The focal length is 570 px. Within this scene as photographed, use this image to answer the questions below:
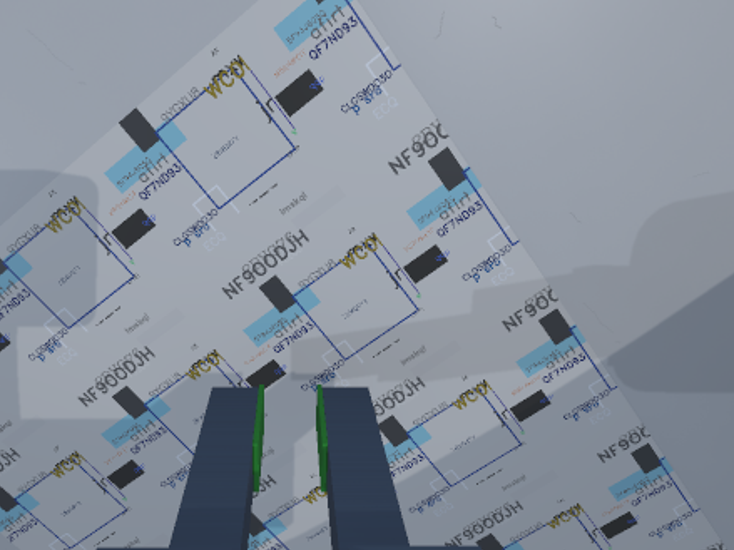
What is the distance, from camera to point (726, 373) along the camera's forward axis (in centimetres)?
20.6

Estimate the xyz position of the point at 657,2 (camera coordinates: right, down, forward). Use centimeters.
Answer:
(7.7, -7.3, 16.5)

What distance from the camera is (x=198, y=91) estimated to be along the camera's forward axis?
0.157 meters

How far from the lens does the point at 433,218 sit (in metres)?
0.177

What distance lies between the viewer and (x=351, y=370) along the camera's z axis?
0.625ft

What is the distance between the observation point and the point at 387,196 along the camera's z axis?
6.82 inches

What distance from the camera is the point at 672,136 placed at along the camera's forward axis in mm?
178

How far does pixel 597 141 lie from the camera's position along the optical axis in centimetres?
17.6

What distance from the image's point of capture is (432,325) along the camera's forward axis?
0.188m

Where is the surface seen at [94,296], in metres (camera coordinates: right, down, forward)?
(-0.087, 0.007, 0.173)

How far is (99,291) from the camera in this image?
17.2 cm

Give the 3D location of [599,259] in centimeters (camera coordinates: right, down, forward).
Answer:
(7.1, -0.4, 18.8)
